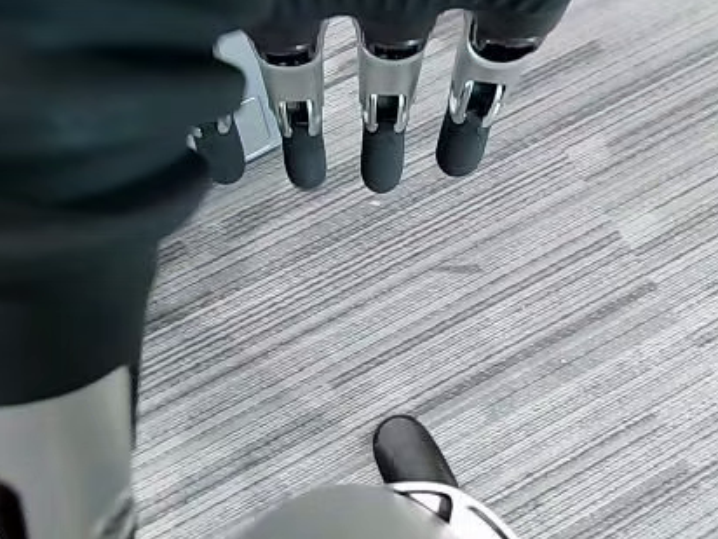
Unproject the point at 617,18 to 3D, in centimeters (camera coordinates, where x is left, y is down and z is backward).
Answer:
(-29.9, -28.9, -67.8)

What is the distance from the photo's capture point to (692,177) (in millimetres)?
628

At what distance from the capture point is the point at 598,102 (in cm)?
64.9

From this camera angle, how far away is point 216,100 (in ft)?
0.209

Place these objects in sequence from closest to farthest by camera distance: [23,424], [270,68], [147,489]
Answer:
[23,424], [270,68], [147,489]

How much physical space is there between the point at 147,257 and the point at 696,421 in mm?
645

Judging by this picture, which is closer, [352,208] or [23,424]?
[23,424]

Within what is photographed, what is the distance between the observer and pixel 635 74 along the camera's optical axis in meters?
0.659

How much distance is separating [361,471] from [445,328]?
0.169 meters

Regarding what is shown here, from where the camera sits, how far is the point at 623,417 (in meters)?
0.563

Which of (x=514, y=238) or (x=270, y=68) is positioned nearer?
(x=270, y=68)

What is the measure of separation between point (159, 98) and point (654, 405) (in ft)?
2.052

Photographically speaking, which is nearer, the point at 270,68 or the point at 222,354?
the point at 270,68

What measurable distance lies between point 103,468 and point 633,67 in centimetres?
73.1

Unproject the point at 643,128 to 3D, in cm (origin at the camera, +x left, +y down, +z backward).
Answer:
(-31.6, -15.5, -64.1)

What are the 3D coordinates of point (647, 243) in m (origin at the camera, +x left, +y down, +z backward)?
(-0.308, -0.027, -0.608)

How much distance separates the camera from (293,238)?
59.4 centimetres

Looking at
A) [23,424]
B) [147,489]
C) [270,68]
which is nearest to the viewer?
[23,424]

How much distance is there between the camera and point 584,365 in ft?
1.878

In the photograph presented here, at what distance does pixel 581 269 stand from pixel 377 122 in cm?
48.4

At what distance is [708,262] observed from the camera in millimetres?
605

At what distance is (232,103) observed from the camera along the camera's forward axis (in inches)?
2.69

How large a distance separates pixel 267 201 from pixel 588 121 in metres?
0.368
